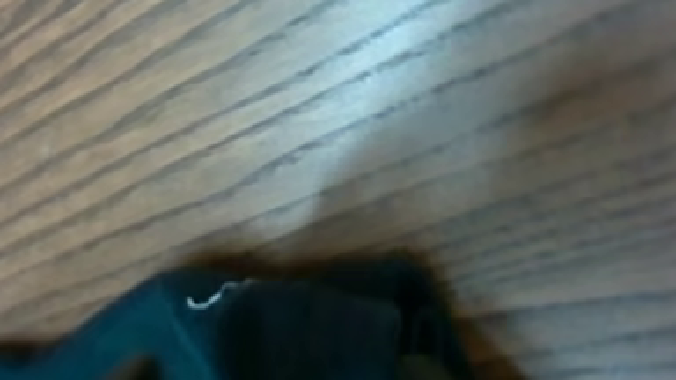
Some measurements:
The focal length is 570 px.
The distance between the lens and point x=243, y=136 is 5.9in.
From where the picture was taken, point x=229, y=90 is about 5.8in away.
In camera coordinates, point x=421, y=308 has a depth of 5.7in.
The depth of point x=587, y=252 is 5.4in.
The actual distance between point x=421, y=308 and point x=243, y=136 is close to 2.5in.
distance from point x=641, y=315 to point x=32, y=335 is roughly 7.1in
